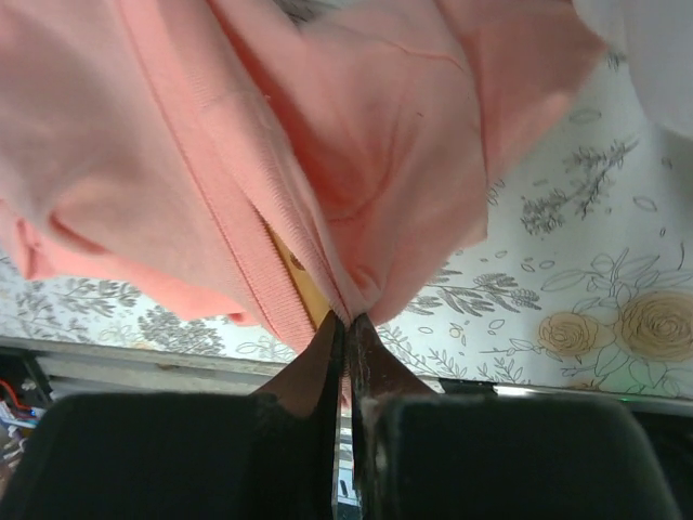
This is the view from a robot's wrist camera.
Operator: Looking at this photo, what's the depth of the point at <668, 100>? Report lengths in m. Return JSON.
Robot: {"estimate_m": 0.089}
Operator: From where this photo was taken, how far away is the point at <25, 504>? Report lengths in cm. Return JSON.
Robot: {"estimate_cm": 3.0}
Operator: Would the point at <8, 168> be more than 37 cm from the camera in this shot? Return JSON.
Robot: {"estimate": false}
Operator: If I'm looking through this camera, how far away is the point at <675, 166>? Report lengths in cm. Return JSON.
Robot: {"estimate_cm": 17.0}
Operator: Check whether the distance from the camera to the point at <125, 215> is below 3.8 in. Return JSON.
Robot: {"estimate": false}
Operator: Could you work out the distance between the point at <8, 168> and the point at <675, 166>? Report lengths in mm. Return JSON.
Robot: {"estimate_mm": 284}
